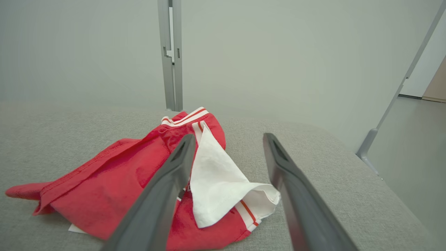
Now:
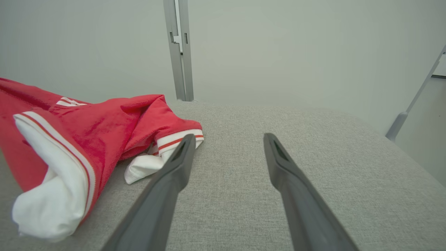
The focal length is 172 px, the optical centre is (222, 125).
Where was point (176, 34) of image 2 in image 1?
[169, 48]
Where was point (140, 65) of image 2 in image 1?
[133, 74]
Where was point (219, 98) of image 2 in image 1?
[207, 109]
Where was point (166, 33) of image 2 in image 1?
[159, 47]
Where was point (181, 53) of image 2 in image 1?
[173, 63]
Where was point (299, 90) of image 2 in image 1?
[280, 106]
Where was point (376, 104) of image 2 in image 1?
[349, 121]
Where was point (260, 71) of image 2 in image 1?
[246, 87]
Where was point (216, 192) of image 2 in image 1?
hidden
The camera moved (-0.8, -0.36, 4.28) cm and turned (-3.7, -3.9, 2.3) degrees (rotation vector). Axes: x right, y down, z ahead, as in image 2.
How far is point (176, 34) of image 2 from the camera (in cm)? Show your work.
Match in image 1: (169, 48)
Lens distortion: small
With the camera's turn undone = (169, 48) rotated by (3.7, 3.9, -2.3) degrees = (177, 38)
Disparity in y = 38 - 34 = 4 px, too small to triangulate
Estimated depth ≈ 62.2 cm
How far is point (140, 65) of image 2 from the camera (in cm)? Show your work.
Match in image 1: (133, 74)
Lens distortion: small
With the camera's turn undone = (133, 74) rotated by (3.7, 3.9, -2.3) degrees = (144, 67)
Disparity in x = 144 - 140 = 4 px, too small to triangulate
Estimated depth ≈ 68.4 cm
